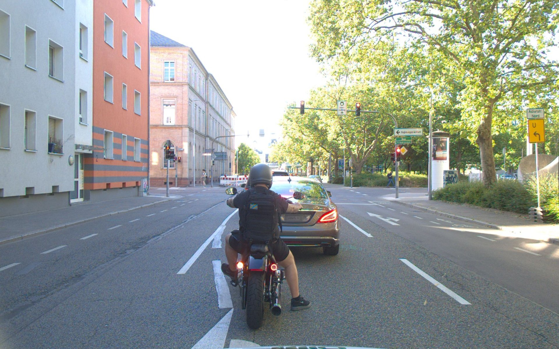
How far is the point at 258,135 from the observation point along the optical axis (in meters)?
52.0

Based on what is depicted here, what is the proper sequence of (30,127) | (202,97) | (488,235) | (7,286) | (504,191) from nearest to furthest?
1. (7,286)
2. (488,235)
3. (30,127)
4. (504,191)
5. (202,97)

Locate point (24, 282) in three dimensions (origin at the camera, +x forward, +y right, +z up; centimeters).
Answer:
(681, -377, -154)

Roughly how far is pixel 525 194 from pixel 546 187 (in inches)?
40.8

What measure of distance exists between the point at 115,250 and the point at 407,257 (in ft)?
19.1

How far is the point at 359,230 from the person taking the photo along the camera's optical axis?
1265 cm

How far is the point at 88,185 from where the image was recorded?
21872 mm

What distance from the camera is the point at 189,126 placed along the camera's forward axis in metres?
50.5

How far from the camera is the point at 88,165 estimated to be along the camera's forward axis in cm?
2185

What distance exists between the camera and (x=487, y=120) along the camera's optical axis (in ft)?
68.9

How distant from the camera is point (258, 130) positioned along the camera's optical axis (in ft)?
170

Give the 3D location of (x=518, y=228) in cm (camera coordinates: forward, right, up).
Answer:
(1351, 673, -155)

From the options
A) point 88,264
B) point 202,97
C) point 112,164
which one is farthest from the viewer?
point 202,97

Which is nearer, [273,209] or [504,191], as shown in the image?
[273,209]

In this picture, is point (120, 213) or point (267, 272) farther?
point (120, 213)

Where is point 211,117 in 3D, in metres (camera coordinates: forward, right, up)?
(64.18, -9.85, 7.12)

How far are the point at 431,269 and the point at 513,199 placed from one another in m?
11.3

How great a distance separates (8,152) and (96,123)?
7.59 metres

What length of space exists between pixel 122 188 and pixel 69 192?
7.02m

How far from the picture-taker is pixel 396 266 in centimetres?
784

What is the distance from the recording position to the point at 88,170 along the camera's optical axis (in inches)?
860

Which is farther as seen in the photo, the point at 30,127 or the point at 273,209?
the point at 30,127

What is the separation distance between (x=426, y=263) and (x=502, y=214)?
1051cm
